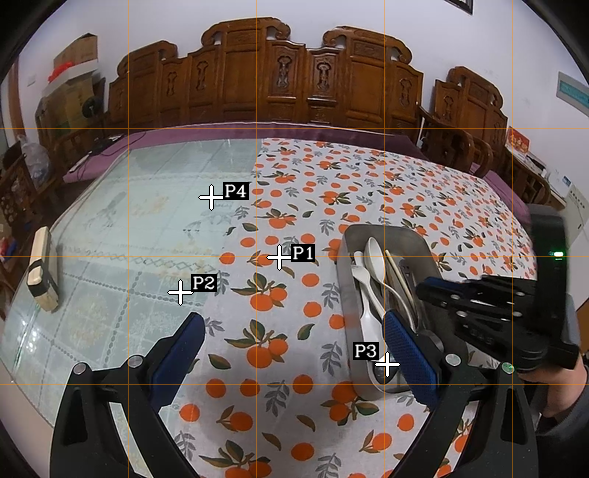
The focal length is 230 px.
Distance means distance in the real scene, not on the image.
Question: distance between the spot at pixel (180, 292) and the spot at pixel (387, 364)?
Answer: 26.8 centimeters

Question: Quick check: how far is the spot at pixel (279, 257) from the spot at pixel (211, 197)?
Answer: 20.3 centimeters

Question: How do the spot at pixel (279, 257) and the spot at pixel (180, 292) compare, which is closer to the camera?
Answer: The spot at pixel (180, 292)

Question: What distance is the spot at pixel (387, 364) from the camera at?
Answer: 21.4 centimeters

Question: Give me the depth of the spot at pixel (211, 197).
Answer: 40.8 centimeters

